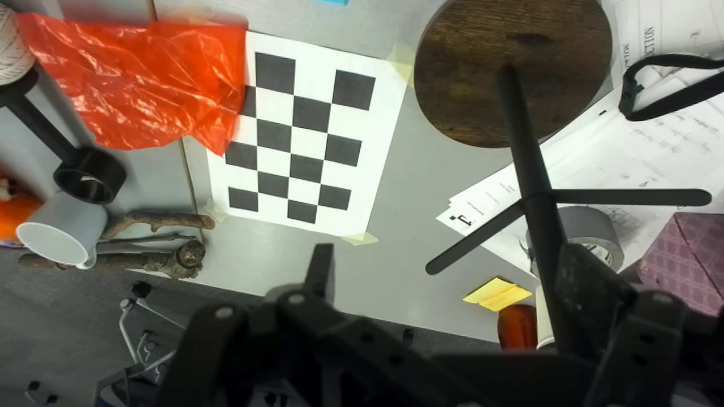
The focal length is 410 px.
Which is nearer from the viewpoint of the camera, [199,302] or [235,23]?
[235,23]

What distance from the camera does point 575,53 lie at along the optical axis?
13.88 inches

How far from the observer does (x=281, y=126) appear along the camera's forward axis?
0.47 metres

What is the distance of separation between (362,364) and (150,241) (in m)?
0.65

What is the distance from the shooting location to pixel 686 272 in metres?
0.46

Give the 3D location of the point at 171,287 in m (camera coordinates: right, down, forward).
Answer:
(-1.078, 0.468, 2.332)

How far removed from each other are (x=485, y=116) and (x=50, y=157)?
0.55 metres

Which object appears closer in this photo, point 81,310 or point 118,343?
point 81,310

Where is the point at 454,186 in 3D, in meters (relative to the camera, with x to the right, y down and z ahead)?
(0.110, -0.022, 0.501)

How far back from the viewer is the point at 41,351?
3.17m

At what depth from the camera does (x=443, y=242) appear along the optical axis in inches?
22.84

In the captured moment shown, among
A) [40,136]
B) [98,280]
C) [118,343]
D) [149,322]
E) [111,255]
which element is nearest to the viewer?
[40,136]

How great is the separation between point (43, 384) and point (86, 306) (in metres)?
1.87

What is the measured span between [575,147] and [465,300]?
1.081ft

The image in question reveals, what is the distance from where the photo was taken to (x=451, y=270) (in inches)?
24.64

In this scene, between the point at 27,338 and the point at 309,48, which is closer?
the point at 309,48

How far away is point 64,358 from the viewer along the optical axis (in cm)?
321.6

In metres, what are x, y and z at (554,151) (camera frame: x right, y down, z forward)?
(0.200, -0.055, 0.435)

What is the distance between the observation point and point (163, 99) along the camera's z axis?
17.10 inches

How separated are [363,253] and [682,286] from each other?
0.39 metres

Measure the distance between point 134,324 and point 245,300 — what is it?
0.88 metres

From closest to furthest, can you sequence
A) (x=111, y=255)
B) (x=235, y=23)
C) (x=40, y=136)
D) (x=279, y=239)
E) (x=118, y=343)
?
(x=235, y=23) < (x=40, y=136) < (x=279, y=239) < (x=111, y=255) < (x=118, y=343)

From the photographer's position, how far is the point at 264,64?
416mm
